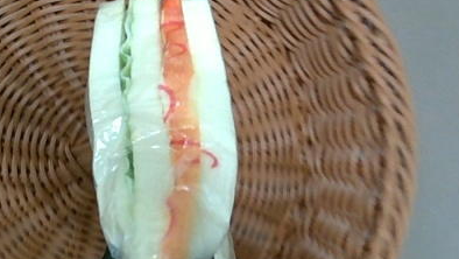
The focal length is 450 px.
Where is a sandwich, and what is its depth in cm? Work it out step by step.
Location: (164, 165)
Endpoints: (94, 185), (236, 170)
Apparent span = sqrt((236 - 94)^2 + (185 - 170)^2) = 143 px
True span: about 4.7 cm
Depth = focal length * true span / apparent span = 450 * 4.7 / 143 = 14.8 cm
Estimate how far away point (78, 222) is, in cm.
24.9
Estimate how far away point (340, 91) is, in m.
0.224
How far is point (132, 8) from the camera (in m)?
0.179
